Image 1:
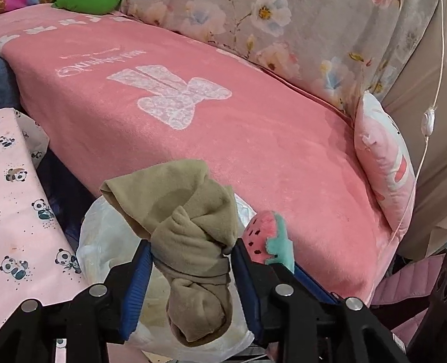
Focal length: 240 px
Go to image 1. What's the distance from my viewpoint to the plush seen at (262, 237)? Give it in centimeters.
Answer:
16.5 cm
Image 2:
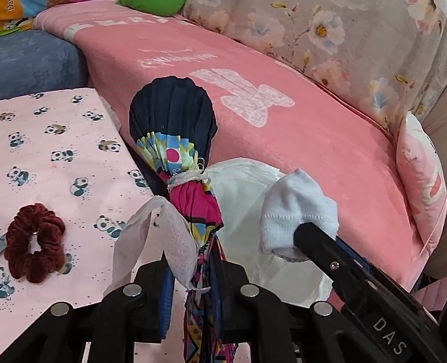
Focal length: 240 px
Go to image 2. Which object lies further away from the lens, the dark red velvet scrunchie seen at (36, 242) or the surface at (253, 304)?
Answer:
The dark red velvet scrunchie seen at (36, 242)
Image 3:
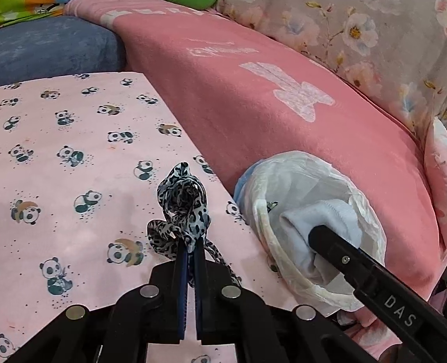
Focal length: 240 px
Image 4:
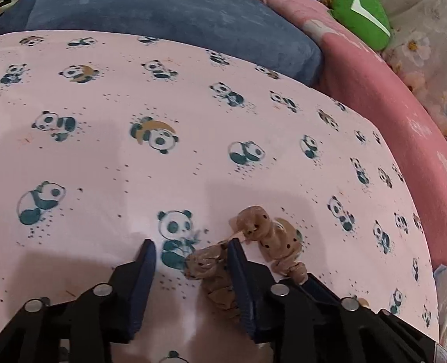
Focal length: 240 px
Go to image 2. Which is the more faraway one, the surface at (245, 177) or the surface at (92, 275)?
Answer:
The surface at (245, 177)
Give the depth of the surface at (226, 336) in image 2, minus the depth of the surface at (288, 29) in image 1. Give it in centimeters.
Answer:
-67.2 cm
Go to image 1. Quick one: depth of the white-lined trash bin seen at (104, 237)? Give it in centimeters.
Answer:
24.8 cm
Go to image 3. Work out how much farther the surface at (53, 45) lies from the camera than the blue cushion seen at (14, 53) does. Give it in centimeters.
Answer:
8.3 cm
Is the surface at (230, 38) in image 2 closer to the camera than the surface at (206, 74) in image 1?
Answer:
No
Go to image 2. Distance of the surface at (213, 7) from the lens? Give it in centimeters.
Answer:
93.0 cm
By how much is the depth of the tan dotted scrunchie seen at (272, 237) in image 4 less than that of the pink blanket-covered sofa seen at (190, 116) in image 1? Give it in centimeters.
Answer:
29.3 cm
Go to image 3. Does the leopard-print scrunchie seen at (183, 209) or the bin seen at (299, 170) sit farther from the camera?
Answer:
The bin
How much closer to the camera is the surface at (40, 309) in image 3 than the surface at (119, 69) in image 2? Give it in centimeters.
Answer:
37.2 cm
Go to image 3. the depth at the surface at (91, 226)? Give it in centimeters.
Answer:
20.5 cm
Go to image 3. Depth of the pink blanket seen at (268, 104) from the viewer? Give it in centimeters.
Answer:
44.2 cm
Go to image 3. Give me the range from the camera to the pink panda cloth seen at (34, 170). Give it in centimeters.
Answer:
21.2 cm
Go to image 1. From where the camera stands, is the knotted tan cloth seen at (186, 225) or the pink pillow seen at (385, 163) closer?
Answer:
The knotted tan cloth
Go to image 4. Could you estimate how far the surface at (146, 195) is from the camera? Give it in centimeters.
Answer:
13.7 cm
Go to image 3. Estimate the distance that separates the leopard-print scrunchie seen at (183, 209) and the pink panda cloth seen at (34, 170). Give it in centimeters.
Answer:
21.3 cm
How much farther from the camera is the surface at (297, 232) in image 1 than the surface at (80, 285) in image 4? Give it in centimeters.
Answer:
27.3 cm
